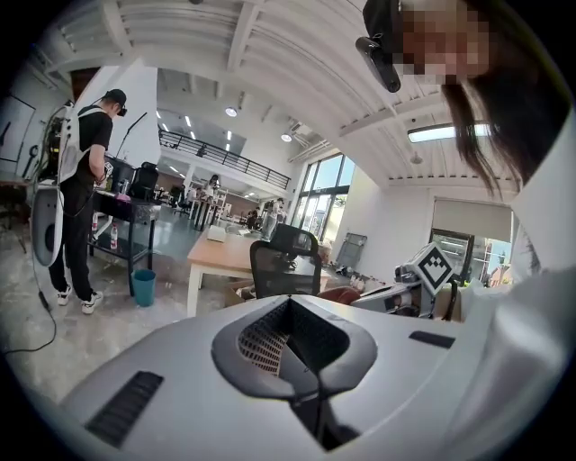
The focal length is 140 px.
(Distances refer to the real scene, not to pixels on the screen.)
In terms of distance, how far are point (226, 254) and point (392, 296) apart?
0.83m

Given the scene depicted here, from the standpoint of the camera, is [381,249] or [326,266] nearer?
[381,249]

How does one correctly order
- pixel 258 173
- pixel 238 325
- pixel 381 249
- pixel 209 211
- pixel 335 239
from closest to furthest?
pixel 238 325 → pixel 381 249 → pixel 209 211 → pixel 335 239 → pixel 258 173

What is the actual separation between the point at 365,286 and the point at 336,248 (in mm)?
1421

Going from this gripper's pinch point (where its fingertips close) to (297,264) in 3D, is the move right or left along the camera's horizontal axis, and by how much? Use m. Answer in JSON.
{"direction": "right", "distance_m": 0.063}

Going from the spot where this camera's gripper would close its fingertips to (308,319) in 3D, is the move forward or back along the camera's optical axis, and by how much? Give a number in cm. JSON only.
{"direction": "back", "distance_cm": 3.2}

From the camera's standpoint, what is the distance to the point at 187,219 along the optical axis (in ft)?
13.02

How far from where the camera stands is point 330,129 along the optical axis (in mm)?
1851

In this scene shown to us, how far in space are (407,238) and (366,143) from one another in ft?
6.84

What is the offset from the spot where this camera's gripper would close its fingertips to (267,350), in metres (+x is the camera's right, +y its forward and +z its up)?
(-0.020, -0.039, -0.026)

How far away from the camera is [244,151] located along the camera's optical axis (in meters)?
5.63

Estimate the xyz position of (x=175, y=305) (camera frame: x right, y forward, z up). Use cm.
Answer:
(-108.5, 101.4, -75.5)

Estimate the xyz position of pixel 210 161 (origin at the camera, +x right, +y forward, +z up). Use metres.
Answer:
(-3.263, 5.038, 2.884)

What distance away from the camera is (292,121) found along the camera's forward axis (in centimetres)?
474.6

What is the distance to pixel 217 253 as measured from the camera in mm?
763

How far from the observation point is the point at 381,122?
1319 millimetres

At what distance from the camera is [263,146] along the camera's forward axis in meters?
5.76

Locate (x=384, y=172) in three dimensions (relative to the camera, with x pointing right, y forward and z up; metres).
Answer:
(2.284, 2.638, 1.318)

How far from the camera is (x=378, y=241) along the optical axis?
2848mm

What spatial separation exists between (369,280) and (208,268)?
3184 millimetres

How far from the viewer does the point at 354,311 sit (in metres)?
0.07

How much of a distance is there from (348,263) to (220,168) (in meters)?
6.05

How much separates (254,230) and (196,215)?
238.2 cm

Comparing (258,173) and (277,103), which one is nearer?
(277,103)

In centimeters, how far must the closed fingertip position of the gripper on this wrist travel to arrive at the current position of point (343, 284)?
285.8

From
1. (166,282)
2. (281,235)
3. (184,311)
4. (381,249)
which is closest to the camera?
(281,235)

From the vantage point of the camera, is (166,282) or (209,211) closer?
(166,282)
